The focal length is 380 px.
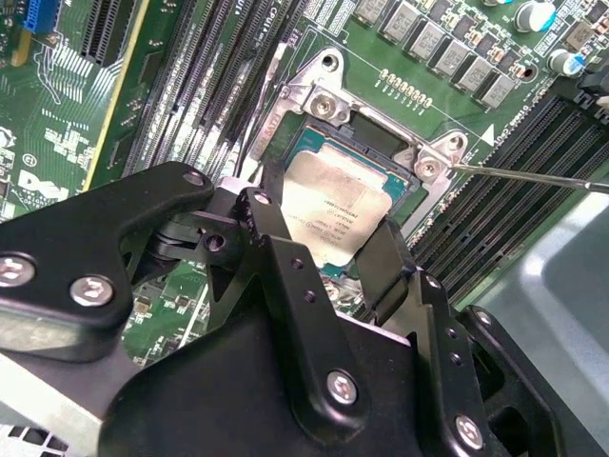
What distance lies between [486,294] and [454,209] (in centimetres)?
5.2

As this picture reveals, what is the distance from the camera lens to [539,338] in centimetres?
14.9

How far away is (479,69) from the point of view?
0.124 m

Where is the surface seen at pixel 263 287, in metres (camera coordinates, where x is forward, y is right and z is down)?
(0.087, -0.009, 0.014)

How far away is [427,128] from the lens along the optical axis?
5.51 inches

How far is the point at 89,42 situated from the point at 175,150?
1.69 inches

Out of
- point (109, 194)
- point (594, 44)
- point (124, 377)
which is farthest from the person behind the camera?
point (594, 44)

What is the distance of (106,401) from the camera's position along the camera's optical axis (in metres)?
0.056

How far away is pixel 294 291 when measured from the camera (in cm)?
7.7

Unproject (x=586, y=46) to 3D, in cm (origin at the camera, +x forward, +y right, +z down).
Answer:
(12.5, 9.5, -6.1)

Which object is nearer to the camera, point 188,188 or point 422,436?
point 422,436

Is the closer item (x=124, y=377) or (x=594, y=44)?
(x=124, y=377)

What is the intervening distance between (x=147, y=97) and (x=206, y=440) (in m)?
0.113

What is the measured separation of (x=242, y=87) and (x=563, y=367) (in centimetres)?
15.4

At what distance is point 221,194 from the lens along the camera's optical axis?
4.63 inches

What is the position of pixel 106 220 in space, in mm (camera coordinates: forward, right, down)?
(77, -40, -1)

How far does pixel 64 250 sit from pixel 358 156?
0.331ft

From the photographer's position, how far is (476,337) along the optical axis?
0.106 m

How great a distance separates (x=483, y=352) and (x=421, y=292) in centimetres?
2.3

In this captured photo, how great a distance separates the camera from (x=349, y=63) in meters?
0.128

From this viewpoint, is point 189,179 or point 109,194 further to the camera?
point 189,179

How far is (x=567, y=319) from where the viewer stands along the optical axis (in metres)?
0.143

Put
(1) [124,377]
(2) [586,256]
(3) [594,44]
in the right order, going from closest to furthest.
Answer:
(1) [124,377] < (3) [594,44] < (2) [586,256]
